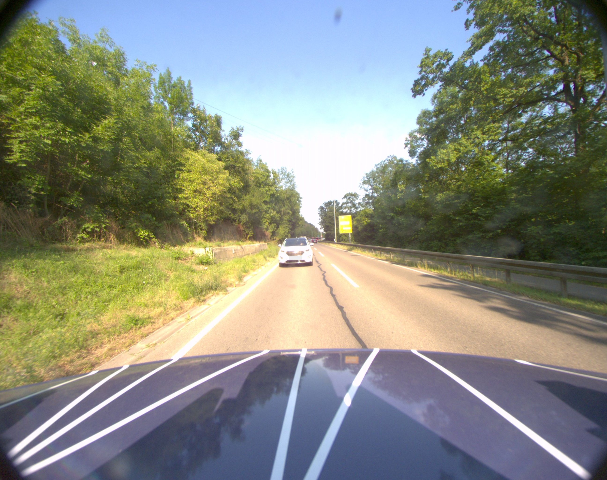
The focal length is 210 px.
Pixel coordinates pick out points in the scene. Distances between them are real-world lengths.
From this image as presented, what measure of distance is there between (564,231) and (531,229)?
1.87 metres

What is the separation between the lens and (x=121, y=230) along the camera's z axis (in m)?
8.77

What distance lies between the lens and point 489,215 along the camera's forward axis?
10226 millimetres

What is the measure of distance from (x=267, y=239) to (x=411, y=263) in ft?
73.1

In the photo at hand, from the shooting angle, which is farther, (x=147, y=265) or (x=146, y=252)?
(x=146, y=252)

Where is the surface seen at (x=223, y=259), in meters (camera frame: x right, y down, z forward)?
(-4.76, 1.02, 12.52)

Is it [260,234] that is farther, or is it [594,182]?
[260,234]

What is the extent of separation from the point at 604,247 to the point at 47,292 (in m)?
15.6

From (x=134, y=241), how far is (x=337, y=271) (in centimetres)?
927

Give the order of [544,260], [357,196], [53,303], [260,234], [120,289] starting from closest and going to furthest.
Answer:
[53,303], [120,289], [544,260], [260,234], [357,196]

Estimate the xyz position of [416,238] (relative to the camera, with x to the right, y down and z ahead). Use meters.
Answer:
(9.60, -0.36, 18.40)

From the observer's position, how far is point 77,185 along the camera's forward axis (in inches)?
322

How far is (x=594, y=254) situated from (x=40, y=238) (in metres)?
17.5

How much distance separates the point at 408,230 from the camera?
19.4m

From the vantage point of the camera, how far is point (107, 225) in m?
9.24

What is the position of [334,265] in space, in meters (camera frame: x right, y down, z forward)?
(1.81, 1.37, 12.78)

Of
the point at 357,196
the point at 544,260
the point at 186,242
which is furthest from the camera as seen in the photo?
the point at 357,196

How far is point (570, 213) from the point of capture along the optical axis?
26.2ft

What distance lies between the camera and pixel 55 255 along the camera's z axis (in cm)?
607

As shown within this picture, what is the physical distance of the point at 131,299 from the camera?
212 inches

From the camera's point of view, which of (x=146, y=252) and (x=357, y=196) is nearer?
(x=146, y=252)

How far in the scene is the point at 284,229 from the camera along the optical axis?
40.2 m

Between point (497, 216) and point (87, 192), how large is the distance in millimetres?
18046
